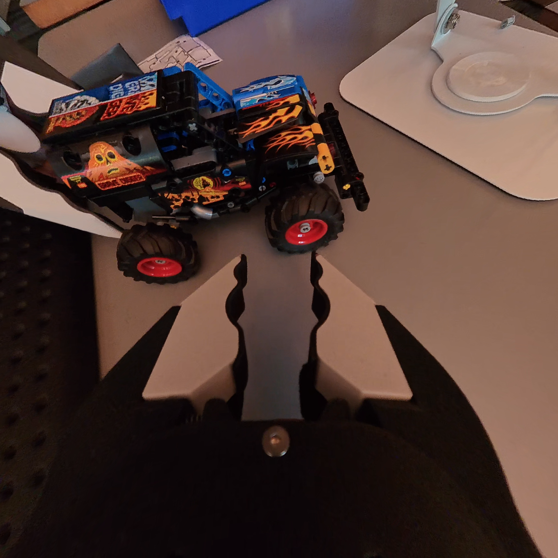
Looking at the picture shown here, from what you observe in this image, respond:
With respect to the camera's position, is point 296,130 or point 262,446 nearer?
point 262,446

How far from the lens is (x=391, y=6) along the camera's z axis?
11.30 inches

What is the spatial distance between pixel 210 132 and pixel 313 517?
0.494ft

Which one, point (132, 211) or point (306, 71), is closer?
point (132, 211)

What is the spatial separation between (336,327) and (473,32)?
35.7 centimetres

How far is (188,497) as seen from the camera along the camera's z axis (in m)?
0.042

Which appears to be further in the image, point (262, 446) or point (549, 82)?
point (549, 82)

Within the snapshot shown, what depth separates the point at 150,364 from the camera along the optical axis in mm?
69

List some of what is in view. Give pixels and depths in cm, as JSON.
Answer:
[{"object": "blue box", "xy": [211, 12], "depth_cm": 33.1}, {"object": "toy truck", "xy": [193, 157], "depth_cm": 13.5}, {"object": "printed sheet", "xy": [181, 54], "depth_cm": 33.3}]

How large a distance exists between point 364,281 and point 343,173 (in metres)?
0.078

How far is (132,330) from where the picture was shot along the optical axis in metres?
0.197

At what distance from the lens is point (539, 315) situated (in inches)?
5.81

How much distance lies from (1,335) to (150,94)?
229 mm

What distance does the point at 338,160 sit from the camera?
6.25 inches

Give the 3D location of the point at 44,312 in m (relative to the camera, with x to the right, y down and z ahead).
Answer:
(-0.195, 0.028, 0.195)

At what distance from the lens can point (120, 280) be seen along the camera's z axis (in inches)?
8.56

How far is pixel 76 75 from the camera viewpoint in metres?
0.339

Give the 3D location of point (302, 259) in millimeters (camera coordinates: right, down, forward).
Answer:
(19, -16, 192)
